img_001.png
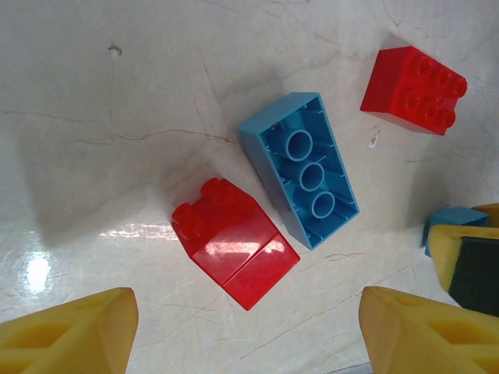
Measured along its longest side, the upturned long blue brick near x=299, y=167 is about 7 cm.
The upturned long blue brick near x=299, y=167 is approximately 4 cm in width.
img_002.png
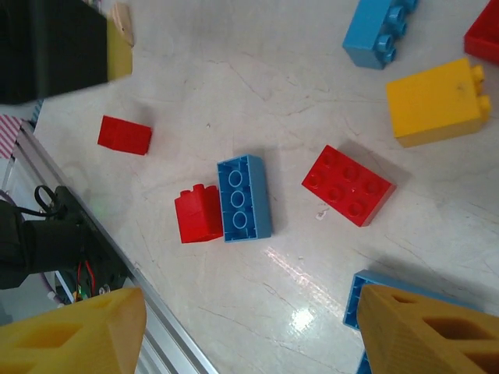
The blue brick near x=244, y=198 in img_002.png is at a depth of 23 cm.
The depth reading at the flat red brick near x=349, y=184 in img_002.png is 19 cm.
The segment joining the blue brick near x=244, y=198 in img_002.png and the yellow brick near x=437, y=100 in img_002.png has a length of 13 cm.
